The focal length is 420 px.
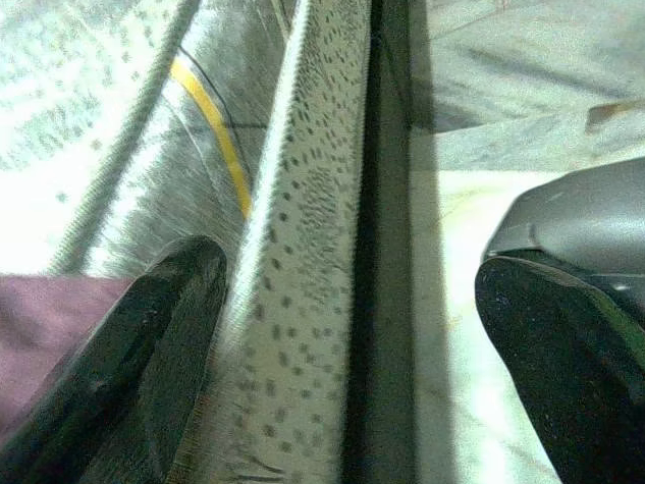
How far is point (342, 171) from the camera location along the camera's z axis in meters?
0.356

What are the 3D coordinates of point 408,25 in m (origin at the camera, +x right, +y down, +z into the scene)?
(0.189, -0.477, 0.909)

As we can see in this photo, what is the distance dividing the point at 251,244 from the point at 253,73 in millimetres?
109

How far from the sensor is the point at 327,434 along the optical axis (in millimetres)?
259

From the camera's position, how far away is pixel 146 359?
0.060 m

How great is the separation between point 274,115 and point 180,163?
86 millimetres

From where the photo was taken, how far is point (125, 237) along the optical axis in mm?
159

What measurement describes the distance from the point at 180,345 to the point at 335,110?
31.7cm

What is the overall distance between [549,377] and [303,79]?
273mm

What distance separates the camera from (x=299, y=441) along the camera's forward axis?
224 mm

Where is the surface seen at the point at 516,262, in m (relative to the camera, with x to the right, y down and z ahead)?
(0.043, 0.004, 0.090)

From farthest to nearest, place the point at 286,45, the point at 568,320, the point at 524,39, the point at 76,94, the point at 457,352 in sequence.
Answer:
1. the point at 524,39
2. the point at 457,352
3. the point at 286,45
4. the point at 76,94
5. the point at 568,320

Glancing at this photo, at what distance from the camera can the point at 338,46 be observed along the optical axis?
390 mm

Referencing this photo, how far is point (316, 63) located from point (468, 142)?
1.532 feet

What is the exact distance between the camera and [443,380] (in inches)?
20.93

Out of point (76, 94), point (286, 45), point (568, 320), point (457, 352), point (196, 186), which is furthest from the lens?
point (457, 352)

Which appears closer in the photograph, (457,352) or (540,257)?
(540,257)

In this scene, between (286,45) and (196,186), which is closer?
(196,186)

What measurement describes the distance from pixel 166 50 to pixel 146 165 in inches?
3.22

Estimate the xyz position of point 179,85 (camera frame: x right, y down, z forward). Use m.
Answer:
(-0.072, -0.079, 0.209)

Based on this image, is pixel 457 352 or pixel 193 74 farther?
pixel 457 352

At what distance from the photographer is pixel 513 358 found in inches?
3.49

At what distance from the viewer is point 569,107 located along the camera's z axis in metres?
0.678
